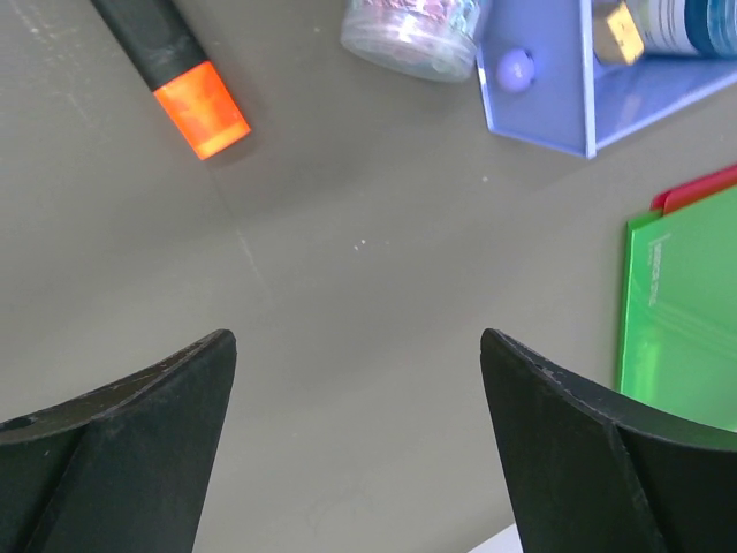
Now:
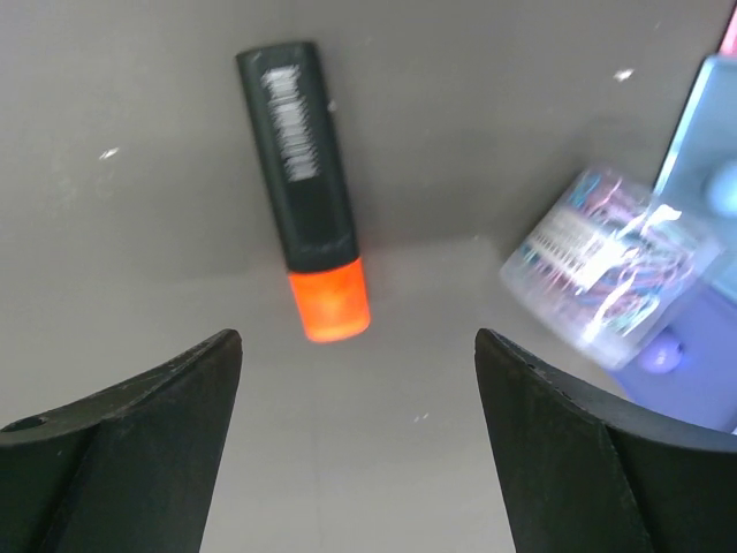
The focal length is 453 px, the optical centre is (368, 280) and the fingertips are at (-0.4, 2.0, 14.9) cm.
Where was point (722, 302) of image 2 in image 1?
out of view
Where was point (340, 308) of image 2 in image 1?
[211, 114]
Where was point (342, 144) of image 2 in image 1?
out of view
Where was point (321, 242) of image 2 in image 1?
[164, 46]
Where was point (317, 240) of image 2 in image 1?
[159, 44]
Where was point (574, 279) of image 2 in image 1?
out of view
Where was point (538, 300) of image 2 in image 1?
[376, 28]
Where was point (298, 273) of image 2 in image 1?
[160, 87]
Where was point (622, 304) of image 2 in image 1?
out of view
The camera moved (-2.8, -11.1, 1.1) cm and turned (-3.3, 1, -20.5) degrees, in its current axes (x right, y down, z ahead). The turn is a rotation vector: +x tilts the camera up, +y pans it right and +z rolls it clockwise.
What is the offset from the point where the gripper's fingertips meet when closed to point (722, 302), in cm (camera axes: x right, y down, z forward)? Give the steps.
In image 1: out of view, so can't triangulate
Depth by eye ≈ 16.5 cm
Right of the camera ≈ 13.1 cm
Down from the camera ≈ 0.8 cm
Offset = (right, down, depth) − fingertips = (13.1, 0.8, 16.5) − (-0.4, 2.0, 14.9) = (13.5, -1.2, 1.6) cm
Between the fingers? no
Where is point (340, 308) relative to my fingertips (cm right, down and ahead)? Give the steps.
In image 1: (211, 114)
Lens distortion: small
Corrected for the turn = (211, 114) rotated by (3.3, -1, 20.5) degrees = (273, 35)
Shift in y = 35 − 308 = -273 px
Pixels from centre = 35 − 280 = -245 px
Depth = (focal length × move down − pixels from centre × move ahead) / shift = (453 × (-11.1) − (-245) × 1.1) / (-273) = (-5028.3 − (-269.5)) / (-273) = -4758.8 / (-273) = 17.4 cm
Right of the camera = (x − centre x) × depth / focal length = (340 − 368) × 17.4 / 453 = -1.1 cm
Down from the camera = (y − centre y) × depth / focal length = (308 − 280) × 17.4 / 453 = 1.1 cm
Offset = (right, down, depth) − fingertips = (-1.1, 1.1, 17.4) − (-0.4, 2.0, 14.9) = (-0.7, -0.9, 2.5) cm
Between the fingers? no
